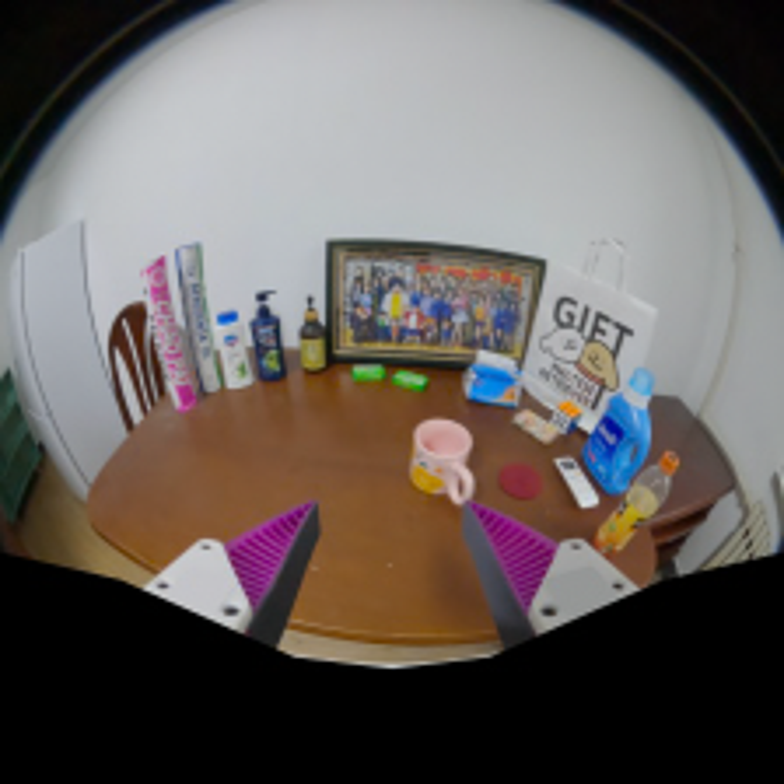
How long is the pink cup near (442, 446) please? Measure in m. 0.123
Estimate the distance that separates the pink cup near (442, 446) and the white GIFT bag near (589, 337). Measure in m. 0.423
